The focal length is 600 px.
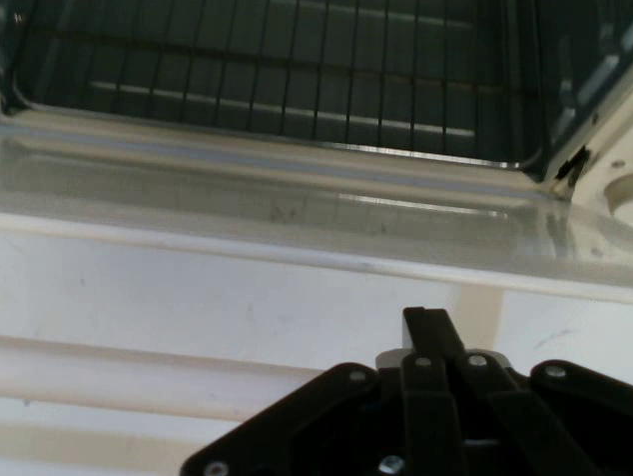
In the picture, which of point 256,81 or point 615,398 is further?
point 256,81

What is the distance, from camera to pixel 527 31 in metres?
0.477

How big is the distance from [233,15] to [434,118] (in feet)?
0.582

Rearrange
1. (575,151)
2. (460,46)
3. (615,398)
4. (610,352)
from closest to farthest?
(615,398) → (575,151) → (610,352) → (460,46)

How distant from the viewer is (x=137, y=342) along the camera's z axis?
1.327ft

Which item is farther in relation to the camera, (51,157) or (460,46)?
(460,46)

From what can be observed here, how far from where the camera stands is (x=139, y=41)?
17.99 inches

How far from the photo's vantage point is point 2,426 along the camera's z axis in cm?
37.6

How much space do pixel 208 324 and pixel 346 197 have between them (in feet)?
0.430

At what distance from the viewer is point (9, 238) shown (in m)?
0.427

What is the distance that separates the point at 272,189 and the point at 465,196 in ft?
0.450

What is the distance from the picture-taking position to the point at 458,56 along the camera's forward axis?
19.12 inches

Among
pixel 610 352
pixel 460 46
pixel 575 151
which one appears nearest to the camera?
pixel 575 151

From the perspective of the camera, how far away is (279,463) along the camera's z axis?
10.2 cm

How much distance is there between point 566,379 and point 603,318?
0.347 metres

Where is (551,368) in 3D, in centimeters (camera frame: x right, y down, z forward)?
(5.2, 2.9, 13.5)

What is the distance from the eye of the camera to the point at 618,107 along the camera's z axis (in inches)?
13.40

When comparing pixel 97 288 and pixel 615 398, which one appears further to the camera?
pixel 97 288

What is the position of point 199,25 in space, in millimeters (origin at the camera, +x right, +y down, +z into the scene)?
(-90, -164, 470)

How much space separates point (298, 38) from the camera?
477 millimetres

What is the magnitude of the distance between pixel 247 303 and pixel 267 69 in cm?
17.8

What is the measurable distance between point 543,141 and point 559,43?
6.7 cm

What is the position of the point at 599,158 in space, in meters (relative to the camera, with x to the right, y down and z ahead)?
(0.175, -0.049, 0.377)
